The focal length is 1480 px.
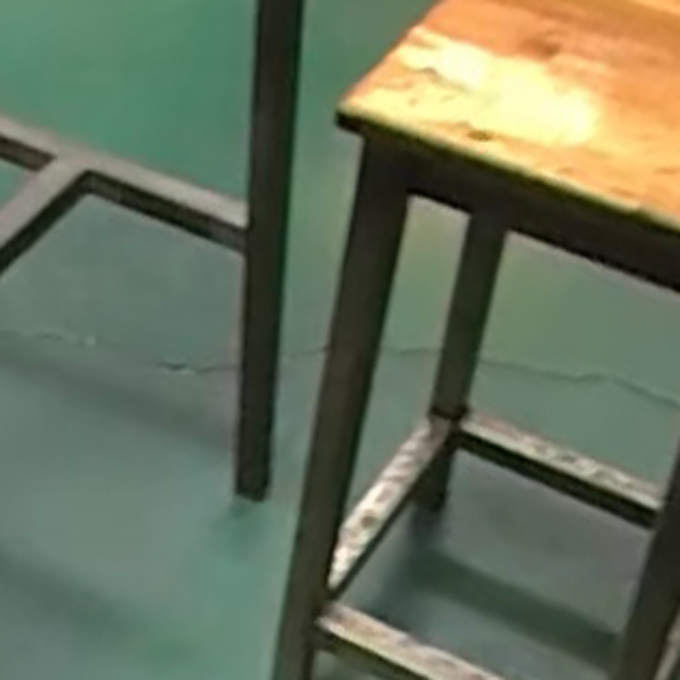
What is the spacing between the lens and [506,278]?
1.814 meters

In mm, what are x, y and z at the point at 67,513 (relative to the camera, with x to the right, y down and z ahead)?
(-282, 179, 1516)

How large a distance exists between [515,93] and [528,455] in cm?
58.2

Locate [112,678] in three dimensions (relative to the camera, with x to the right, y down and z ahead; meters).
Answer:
(-0.208, 0.310, 1.330)

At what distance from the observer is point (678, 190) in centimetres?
93.3

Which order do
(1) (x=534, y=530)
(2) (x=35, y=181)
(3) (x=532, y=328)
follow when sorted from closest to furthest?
(2) (x=35, y=181)
(1) (x=534, y=530)
(3) (x=532, y=328)

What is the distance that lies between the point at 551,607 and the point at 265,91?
59.1 cm

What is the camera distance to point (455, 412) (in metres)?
1.549

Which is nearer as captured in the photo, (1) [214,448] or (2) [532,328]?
(1) [214,448]

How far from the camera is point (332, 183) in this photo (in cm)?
149.4

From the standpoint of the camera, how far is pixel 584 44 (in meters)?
1.086

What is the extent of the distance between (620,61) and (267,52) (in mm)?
489

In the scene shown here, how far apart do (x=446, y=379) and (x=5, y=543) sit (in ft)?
1.589

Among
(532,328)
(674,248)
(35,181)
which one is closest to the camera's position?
(674,248)

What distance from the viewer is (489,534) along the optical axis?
1.573 m

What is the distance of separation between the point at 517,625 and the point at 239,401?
0.389m

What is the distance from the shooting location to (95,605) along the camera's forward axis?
1.384 metres

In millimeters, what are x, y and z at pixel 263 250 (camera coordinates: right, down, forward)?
(-85, -99, 1656)

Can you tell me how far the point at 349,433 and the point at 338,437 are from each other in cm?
1.3

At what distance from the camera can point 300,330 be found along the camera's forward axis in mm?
1623

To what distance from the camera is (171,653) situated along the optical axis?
4.499 feet

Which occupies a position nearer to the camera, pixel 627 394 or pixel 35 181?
pixel 35 181
